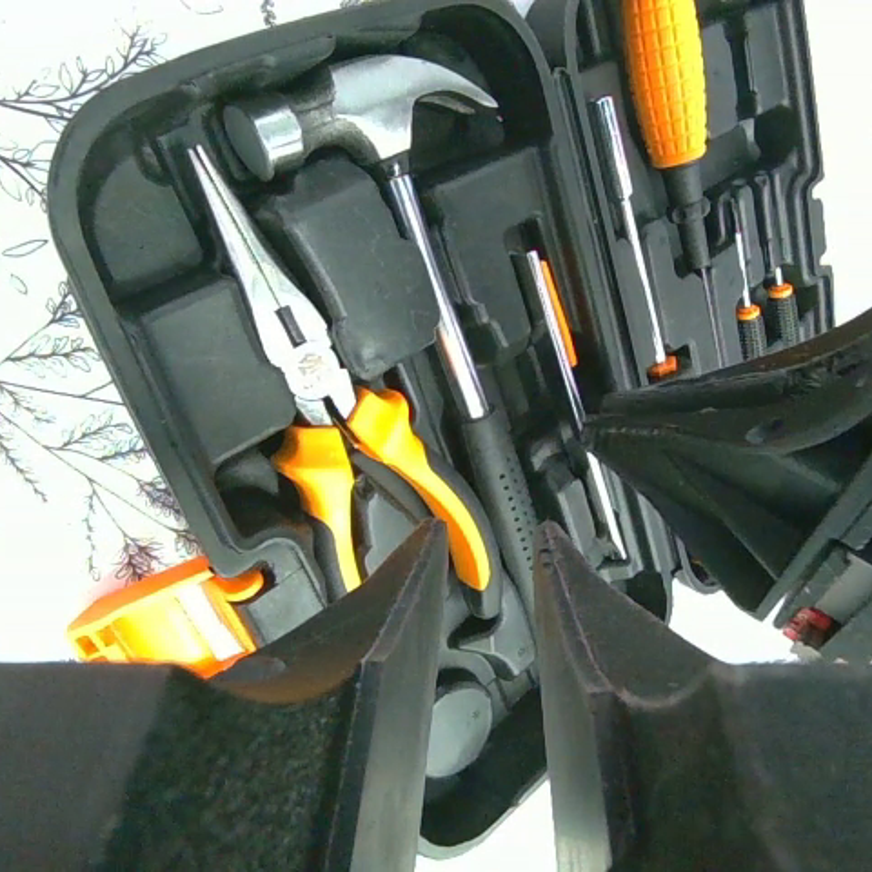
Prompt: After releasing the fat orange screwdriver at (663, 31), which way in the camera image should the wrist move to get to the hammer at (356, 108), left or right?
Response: left

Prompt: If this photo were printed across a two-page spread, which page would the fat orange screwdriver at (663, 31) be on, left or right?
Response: right

